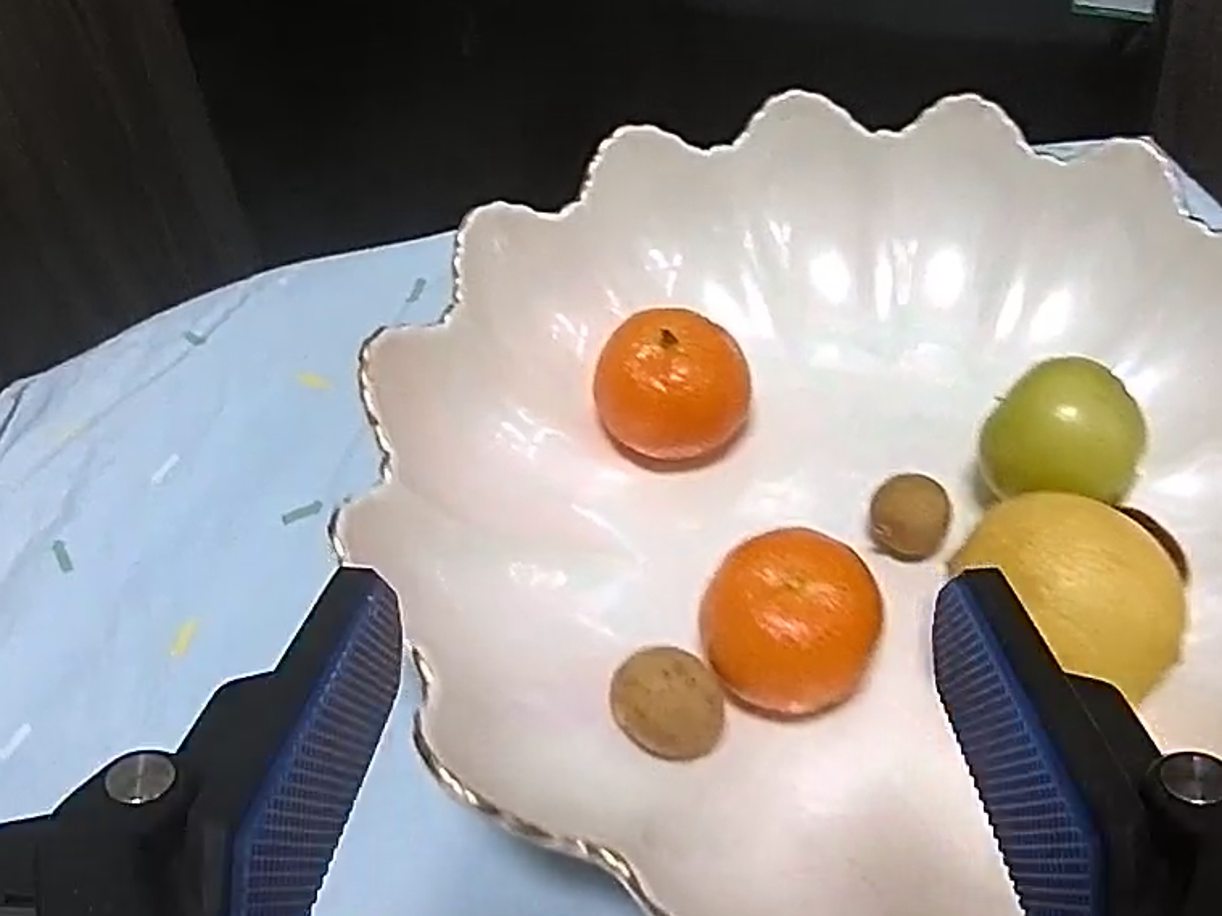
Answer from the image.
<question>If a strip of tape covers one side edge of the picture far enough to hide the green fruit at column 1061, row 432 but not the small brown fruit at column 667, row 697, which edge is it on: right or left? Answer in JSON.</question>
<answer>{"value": "right"}</answer>
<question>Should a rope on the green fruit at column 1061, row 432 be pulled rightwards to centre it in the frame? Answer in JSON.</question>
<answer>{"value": "no"}</answer>
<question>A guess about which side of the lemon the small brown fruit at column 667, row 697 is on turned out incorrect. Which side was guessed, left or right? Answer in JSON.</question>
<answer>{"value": "right"}</answer>
